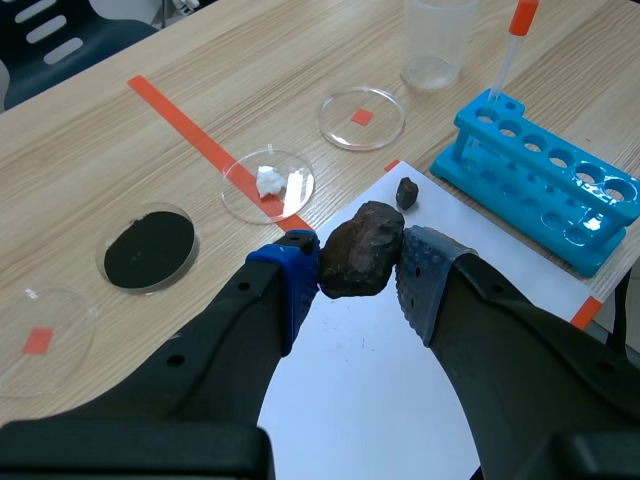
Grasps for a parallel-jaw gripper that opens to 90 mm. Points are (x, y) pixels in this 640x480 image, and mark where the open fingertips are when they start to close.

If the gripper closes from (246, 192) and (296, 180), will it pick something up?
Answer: Yes

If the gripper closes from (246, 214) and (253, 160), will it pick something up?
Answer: No

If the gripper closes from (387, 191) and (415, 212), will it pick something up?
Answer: Yes

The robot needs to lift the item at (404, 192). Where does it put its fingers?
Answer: [[379, 186], [433, 211]]

